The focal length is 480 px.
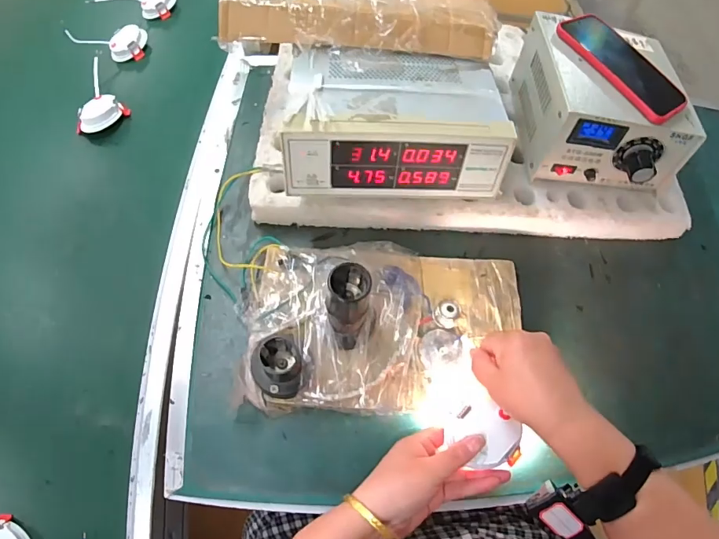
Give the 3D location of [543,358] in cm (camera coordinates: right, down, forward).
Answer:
(14.7, 7.4, 36.7)

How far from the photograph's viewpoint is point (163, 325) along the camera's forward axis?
49.5 cm

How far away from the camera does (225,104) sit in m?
0.633

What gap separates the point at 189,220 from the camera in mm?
548

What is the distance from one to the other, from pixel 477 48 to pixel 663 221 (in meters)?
0.325

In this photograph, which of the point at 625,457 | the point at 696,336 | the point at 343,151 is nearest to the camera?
the point at 625,457

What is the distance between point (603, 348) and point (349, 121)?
14.13 inches

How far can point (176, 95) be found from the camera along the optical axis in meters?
0.667

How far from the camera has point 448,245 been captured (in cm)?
54.4

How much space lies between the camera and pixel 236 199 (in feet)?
1.820

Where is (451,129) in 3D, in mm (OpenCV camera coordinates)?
(80, -121, 401)

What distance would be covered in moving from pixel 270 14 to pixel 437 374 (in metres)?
0.405

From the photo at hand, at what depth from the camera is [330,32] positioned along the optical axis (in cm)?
45.2

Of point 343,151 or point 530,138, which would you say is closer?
point 343,151

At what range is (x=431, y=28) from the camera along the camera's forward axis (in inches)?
17.74

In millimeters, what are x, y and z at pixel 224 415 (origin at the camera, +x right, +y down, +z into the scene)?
(-132, 144, 444)

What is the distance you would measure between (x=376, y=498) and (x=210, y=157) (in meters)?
0.450

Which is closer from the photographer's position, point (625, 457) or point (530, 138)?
point (625, 457)

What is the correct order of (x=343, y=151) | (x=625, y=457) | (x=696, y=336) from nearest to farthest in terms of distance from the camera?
(x=625, y=457)
(x=343, y=151)
(x=696, y=336)

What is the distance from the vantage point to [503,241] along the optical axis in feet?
1.808

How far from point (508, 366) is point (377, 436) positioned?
15.3cm

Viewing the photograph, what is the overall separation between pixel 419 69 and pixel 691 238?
1.470 ft

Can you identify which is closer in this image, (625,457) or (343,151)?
(625,457)
